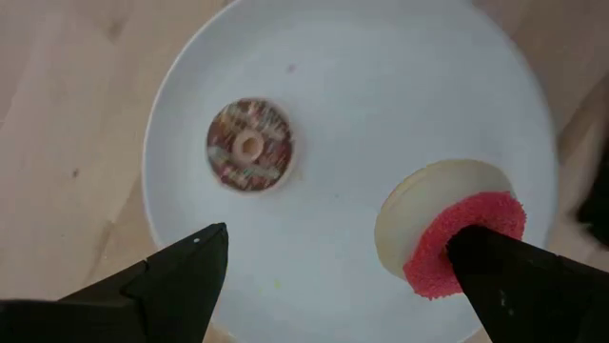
Prompt: If the small brown donut @ <249, 144> had to go to where the red donut @ <452, 229> is, what would the move be in the camera's left/right, up/down and forward/back directions? Report lengths in centimeters.
Response: Right: 7.2 cm, down: 3.1 cm and back: 6.3 cm.

Prompt: On the screen, which way vertically is the white plate @ <382, 77> from the small brown donut @ <249, 144>? Up or down?
Response: Up.

Prompt: Toward which side of the frame must the white plate @ <382, 77> be moved to get to the small brown donut @ <249, 144>? Say left or right.
Response: Left.

Prompt: The red donut @ <452, 229> stays put; to reach it, must the white plate @ <382, 77> move farther from the camera or closer to it?
Response: Closer.

